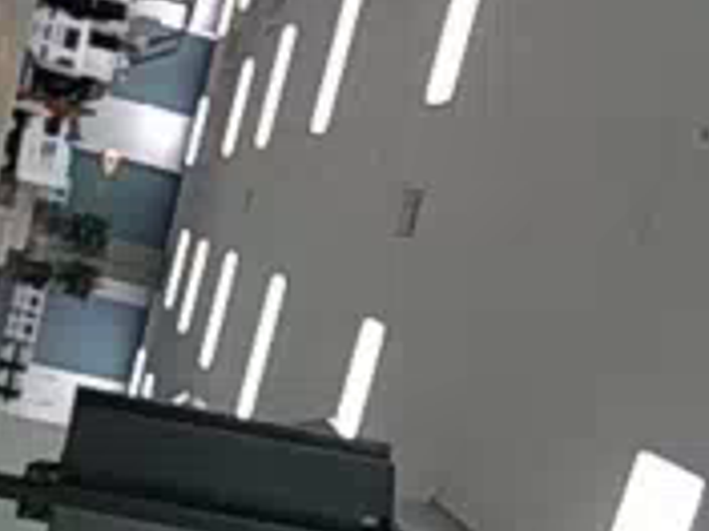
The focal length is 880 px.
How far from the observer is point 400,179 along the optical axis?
183.02 inches

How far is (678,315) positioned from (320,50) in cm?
491.3

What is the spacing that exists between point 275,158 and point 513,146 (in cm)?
401.8

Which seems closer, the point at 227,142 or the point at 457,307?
the point at 457,307

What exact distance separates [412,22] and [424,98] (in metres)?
0.708

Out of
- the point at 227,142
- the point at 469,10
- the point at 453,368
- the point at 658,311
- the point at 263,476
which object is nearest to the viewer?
the point at 263,476

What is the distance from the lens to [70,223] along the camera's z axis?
29.008ft

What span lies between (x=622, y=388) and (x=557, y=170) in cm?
94.3

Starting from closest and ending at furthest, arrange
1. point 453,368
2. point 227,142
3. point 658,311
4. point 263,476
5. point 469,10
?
1. point 263,476
2. point 658,311
3. point 453,368
4. point 469,10
5. point 227,142

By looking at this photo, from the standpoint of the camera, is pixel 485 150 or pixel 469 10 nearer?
pixel 485 150

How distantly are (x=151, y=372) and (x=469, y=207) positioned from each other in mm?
5707

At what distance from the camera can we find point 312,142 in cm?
654.5

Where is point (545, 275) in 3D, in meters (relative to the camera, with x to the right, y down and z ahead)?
(0.640, 0.042, 3.123)

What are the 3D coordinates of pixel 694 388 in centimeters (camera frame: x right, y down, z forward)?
(84.8, 31.7, 232.5)

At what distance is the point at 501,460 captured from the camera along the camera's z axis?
3048mm

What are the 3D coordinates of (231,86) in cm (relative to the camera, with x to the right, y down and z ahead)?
(-127.9, -182.1, 898.2)

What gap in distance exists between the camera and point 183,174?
9405 mm

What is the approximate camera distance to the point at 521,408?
303.4cm

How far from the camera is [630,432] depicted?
2493mm

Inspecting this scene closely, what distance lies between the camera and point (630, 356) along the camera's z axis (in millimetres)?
2587

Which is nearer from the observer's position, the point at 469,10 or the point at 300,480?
the point at 300,480

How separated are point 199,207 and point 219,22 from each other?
2.075 m

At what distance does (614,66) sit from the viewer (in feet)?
10.091
